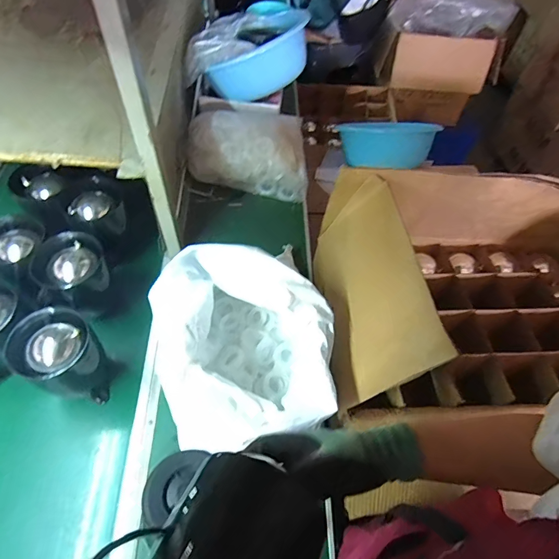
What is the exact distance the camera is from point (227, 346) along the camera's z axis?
81.9 cm

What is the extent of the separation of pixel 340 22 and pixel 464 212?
1.32 meters

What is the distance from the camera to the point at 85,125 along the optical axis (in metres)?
0.76

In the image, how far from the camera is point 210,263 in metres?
0.73

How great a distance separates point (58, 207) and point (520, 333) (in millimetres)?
1039

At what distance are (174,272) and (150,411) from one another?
282 millimetres

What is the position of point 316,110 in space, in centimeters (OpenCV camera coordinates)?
(17.9, -82.5, 184.8)

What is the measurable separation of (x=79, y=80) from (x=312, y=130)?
3.537 feet

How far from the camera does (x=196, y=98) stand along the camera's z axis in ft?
3.92

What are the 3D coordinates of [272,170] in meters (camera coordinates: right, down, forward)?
(-0.020, -0.306, 1.068)

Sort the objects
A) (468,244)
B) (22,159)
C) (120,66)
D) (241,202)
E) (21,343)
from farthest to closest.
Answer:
(241,202) → (468,244) → (22,159) → (21,343) → (120,66)

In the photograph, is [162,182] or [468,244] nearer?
[162,182]

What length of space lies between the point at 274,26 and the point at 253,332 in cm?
98.4

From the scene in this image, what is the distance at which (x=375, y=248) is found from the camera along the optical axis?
72.0cm

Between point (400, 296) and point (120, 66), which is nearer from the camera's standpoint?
point (120, 66)

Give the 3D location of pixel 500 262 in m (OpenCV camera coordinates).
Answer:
(0.567, -0.045, 0.974)

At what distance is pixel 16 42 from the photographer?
0.91 meters

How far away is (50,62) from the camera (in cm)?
88.8

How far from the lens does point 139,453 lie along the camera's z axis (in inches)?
27.77

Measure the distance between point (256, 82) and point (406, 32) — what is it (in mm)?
955

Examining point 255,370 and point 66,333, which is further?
point 255,370

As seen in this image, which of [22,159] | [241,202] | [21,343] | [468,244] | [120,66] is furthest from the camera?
[241,202]

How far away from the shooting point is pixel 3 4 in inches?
39.08
